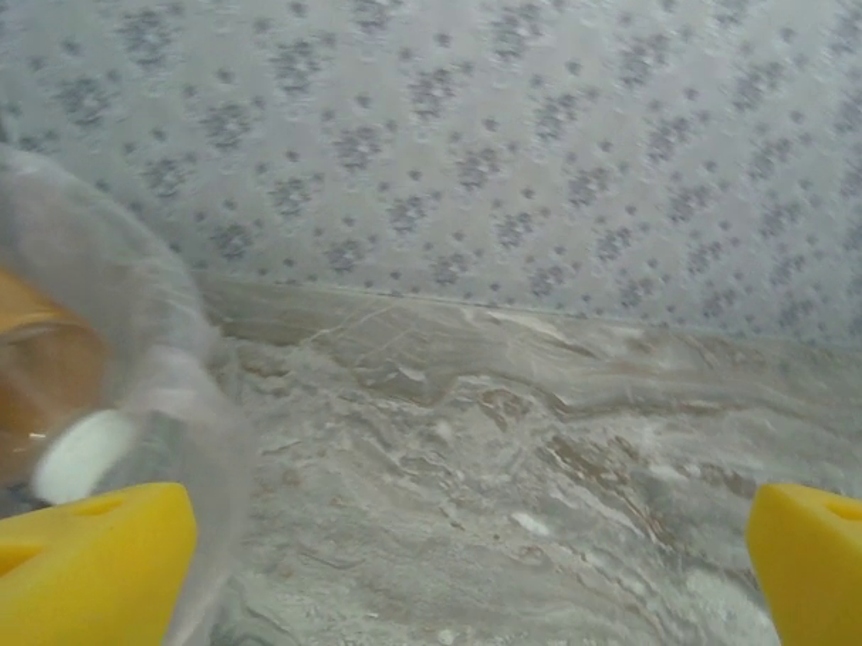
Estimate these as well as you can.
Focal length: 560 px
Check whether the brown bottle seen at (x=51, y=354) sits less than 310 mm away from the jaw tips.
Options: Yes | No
Yes
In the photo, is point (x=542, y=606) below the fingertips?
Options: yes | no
yes
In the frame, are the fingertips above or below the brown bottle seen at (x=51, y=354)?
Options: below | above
below
